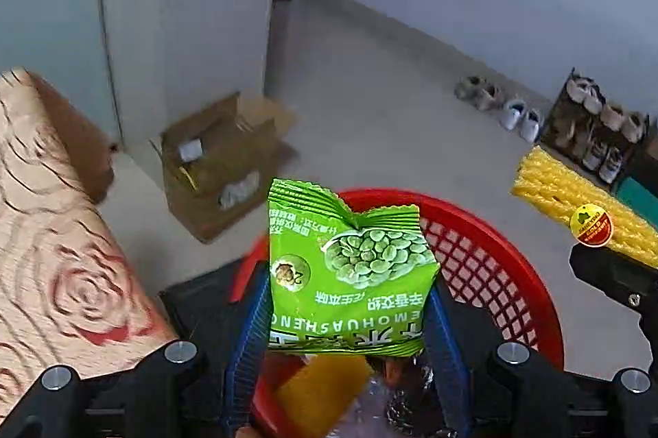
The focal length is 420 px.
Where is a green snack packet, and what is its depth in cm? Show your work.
Pixel: (352, 279)
Edge pixels: (269, 265), (438, 271)
Span in pixels = sqrt((438 - 269)**2 + (271 - 265)**2) = 169 px
Real span ~ 4.6 cm
Depth = focal length * real span / span in pixels = 420 * 4.6 / 169 = 11.4 cm
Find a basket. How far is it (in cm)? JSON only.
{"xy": [486, 273], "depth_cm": 29.9}
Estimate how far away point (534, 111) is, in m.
1.649
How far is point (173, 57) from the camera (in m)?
0.830
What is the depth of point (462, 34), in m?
1.852
